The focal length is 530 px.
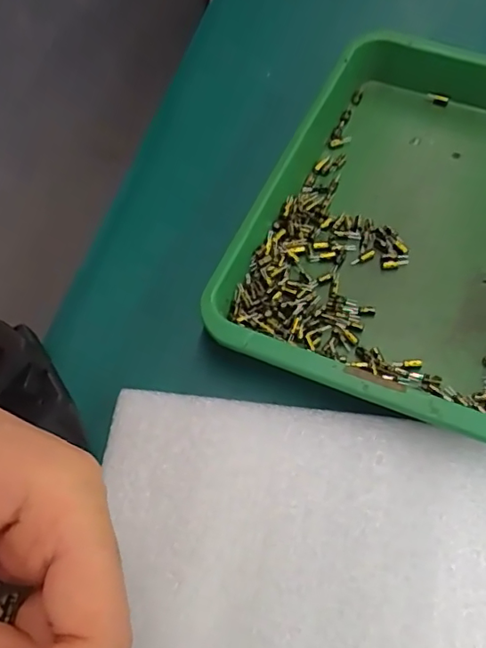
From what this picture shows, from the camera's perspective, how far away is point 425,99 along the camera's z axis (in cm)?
32.6

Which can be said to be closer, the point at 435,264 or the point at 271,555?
the point at 271,555

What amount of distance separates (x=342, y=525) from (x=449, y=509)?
0.04 meters

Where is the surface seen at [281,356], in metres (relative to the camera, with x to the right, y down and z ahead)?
(0.017, 0.015, 0.224)

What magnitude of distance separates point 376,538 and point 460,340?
0.10 meters

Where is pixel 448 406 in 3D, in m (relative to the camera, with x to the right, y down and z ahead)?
(0.082, 0.033, 0.203)

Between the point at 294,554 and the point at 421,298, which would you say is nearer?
the point at 294,554

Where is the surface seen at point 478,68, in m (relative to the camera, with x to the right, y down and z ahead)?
(0.130, -0.137, 0.306)

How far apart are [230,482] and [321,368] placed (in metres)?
0.06

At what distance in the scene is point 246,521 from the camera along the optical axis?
0.21 metres

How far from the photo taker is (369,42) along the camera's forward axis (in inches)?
12.62

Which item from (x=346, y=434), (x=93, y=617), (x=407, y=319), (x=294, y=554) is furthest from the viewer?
(x=407, y=319)

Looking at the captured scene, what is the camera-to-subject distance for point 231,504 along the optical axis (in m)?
0.21

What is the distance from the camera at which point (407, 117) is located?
1.067ft

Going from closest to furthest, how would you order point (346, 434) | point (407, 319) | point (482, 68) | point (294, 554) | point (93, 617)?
point (93, 617) < point (294, 554) < point (346, 434) < point (407, 319) < point (482, 68)

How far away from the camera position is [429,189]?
29.4cm

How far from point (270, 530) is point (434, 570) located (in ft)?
0.22

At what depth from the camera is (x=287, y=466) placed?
21.6cm

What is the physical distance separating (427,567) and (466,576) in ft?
0.05

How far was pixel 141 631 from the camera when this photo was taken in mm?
186

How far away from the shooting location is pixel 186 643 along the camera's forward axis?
0.18m

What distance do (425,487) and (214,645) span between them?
0.10 meters

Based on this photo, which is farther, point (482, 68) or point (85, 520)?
point (482, 68)
